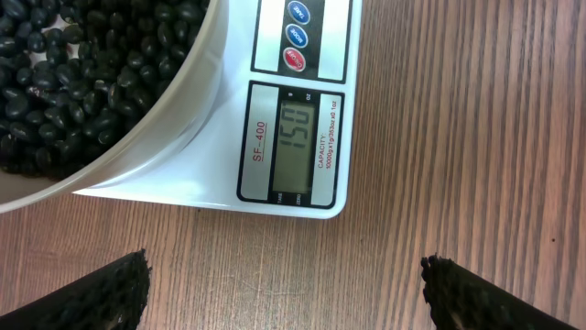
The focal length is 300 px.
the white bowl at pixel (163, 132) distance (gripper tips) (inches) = 2.5
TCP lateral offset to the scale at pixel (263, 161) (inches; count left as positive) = 0.7
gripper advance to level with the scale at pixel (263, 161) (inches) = 3.1
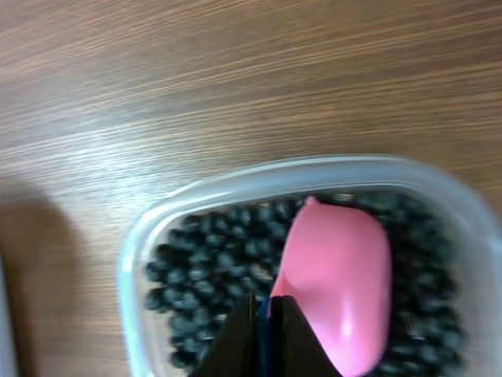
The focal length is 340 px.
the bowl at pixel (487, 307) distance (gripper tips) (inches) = 5.8
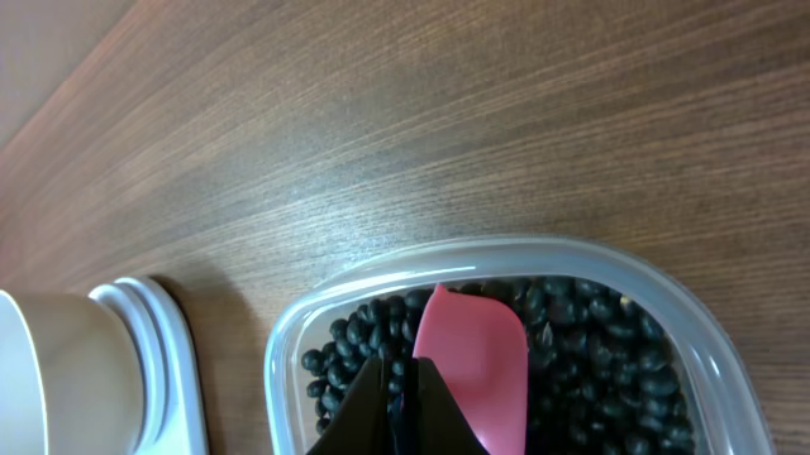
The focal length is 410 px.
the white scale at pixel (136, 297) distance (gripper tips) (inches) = 12.3
